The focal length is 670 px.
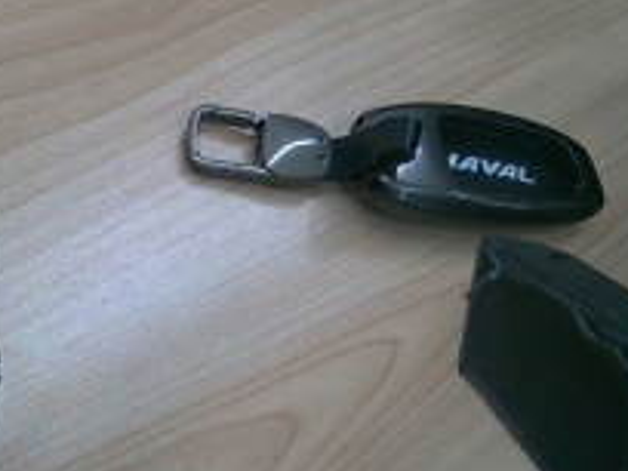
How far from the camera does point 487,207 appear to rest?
0.21 m

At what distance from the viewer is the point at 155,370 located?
159 mm

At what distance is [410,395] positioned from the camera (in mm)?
188

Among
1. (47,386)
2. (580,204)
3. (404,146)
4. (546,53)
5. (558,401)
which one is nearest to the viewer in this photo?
(558,401)

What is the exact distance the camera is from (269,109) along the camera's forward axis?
213 millimetres

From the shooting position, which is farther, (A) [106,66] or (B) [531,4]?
(B) [531,4]

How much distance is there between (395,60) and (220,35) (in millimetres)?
64

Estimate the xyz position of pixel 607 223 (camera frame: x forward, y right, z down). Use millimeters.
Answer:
(253, 99, -4)

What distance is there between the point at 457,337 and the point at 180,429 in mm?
89

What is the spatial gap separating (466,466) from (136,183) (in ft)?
0.39

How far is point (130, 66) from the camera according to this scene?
0.651 feet

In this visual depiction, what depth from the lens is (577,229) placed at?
0.24m

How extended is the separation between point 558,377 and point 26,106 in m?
0.15

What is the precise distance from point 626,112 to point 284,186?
0.516 ft

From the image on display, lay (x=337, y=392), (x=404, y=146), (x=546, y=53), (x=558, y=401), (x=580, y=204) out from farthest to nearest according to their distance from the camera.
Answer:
(x=546, y=53) > (x=580, y=204) > (x=404, y=146) > (x=337, y=392) > (x=558, y=401)

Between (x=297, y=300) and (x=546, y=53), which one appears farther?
(x=546, y=53)

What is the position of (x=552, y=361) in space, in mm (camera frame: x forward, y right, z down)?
(92, 30, 16)

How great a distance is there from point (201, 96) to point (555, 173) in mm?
117

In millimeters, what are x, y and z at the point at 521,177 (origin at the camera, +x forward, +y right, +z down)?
(230, 64, -18)

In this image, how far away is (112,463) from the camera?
145 millimetres

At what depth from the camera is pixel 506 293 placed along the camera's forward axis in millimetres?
101

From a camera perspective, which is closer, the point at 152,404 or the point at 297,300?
the point at 152,404

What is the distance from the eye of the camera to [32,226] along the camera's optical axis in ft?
0.53
